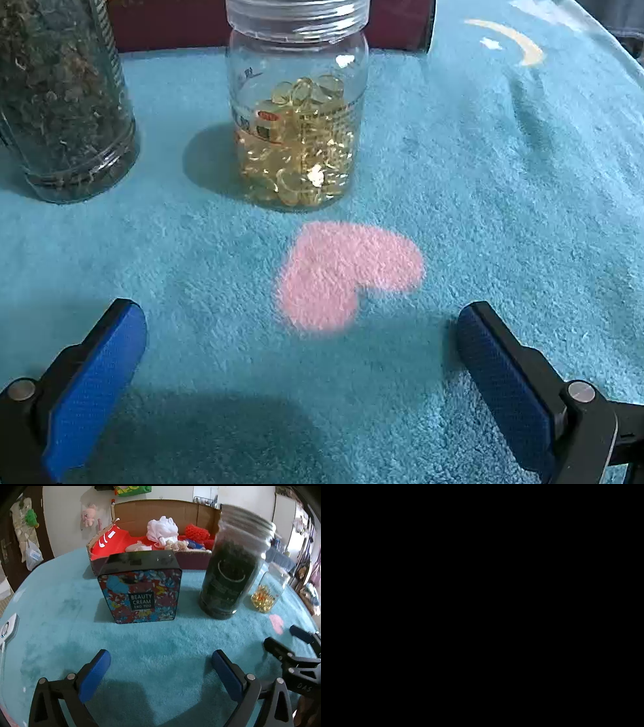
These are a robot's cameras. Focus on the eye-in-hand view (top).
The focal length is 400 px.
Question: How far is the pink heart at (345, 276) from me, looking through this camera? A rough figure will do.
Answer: Roughly 12cm from the viewpoint.

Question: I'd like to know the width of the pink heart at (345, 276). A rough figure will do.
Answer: Best guess: 4cm.

